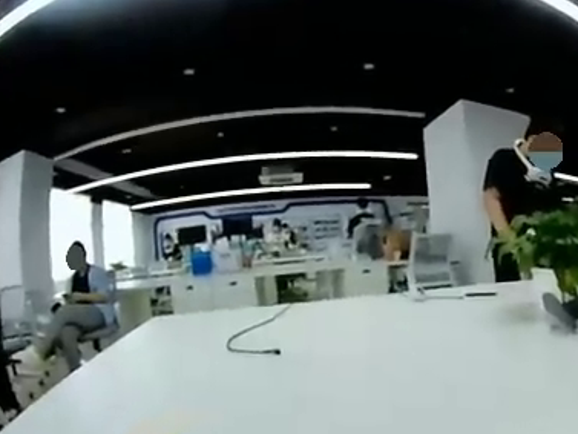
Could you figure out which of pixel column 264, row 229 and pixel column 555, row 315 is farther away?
Pixel column 264, row 229.
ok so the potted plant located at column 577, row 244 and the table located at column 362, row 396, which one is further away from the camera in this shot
The potted plant.
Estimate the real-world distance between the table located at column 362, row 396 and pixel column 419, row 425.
About 0.11 m.
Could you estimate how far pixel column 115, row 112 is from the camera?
About 2.86 m.
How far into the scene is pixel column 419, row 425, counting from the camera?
About 0.29 m.
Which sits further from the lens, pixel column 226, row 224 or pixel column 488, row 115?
Pixel column 226, row 224.
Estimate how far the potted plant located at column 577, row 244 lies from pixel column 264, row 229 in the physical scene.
About 4.39 m.
